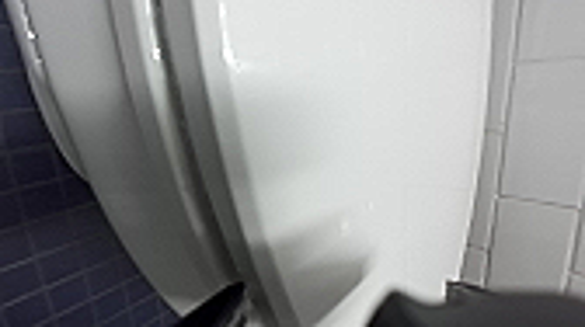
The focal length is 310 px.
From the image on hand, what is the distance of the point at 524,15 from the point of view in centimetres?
34.0

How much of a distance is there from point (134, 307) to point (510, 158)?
2.041 ft

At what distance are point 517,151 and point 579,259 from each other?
0.136 metres

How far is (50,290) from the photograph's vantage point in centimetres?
45.4

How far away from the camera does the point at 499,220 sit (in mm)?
391

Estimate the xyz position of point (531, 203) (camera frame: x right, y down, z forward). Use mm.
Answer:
(287, 38, 367)

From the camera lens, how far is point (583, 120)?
325 millimetres

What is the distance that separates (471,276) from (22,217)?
61.6cm

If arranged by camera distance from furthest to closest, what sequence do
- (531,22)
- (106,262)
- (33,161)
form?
(106,262), (33,161), (531,22)

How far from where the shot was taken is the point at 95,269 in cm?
49.7

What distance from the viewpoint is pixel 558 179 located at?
346 mm

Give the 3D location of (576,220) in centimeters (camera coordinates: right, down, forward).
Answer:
(31.8, 5.4, 34.3)

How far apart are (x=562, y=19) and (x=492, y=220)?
0.770ft

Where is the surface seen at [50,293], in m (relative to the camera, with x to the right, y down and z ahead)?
(-0.346, 0.179, 0.454)

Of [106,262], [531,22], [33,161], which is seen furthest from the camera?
[106,262]

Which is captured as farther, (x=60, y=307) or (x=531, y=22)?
(x=60, y=307)

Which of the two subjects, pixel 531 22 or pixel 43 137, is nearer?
pixel 531 22

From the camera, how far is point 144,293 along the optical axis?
0.563 metres

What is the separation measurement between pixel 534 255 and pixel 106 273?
613mm

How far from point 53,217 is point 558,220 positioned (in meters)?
0.652

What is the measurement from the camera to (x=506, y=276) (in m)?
0.398

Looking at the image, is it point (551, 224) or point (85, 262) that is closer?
point (551, 224)

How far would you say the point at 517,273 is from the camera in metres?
0.390
